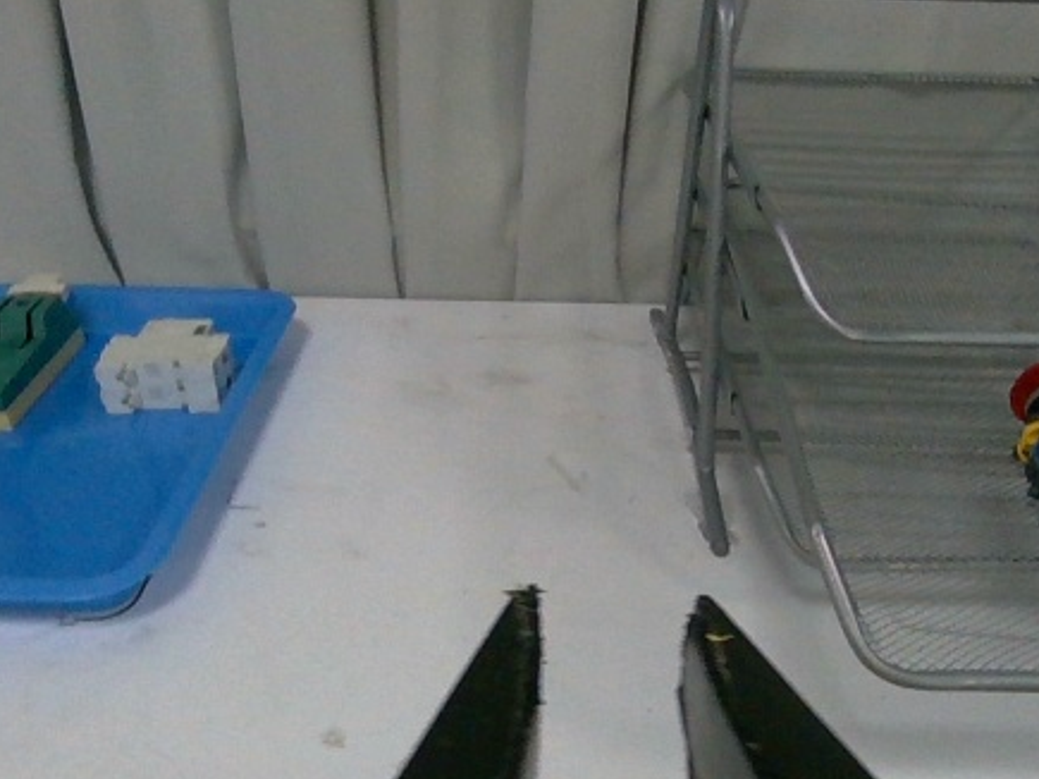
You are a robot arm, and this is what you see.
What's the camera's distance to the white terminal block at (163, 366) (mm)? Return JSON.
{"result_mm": 592}
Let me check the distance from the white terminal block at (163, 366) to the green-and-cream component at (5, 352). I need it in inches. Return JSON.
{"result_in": 4.6}
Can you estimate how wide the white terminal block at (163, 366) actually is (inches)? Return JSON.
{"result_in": 3.2}
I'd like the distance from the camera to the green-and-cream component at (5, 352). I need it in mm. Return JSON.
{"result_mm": 617}
